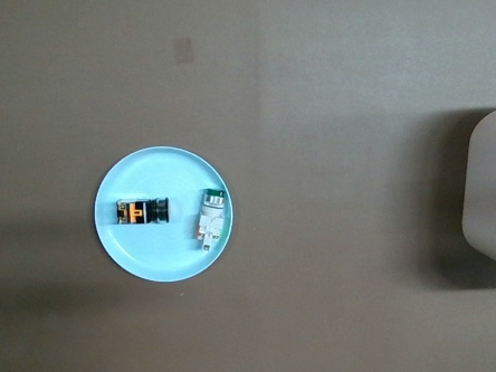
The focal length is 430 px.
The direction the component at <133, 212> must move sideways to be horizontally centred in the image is right.
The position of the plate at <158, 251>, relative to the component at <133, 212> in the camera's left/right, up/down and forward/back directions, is 2.6 cm to the right, 5.3 cm down and 4.4 cm forward.
